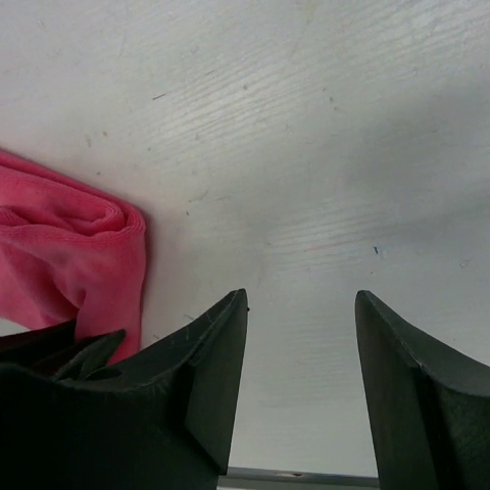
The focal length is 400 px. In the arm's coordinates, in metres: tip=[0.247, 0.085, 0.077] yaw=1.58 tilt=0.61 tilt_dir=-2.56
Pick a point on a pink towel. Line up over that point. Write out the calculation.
Pink towel: pixel (58, 255)
Going straight down, the gripper lands at: (349, 239)
Offset right in the picture ≈ -0.160 m
Offset up in the picture ≈ -0.017 m
Picture right, in the arm's axes = (cos(yaw), sin(yaw)) = (cos(1.58), sin(1.58)) = (-0.009, 1.000)
Picture up, in the arm's axes = (-sin(yaw), cos(yaw)) = (-1.000, -0.009)
Move = offset right × picture right + offset up × picture up = -0.160 × (-0.009, 1.000) + (-0.017) × (-1.000, -0.009) = (0.018, -0.160) m
New position = tip + move = (0.247, 0.085) + (0.018, -0.160) = (0.265, -0.075) m
Distance to move = √(0.018² + (-0.160)²) = 0.161 m
Lined up before the move (within 0.02 m)? 0.161 ≥ 0.02, so no
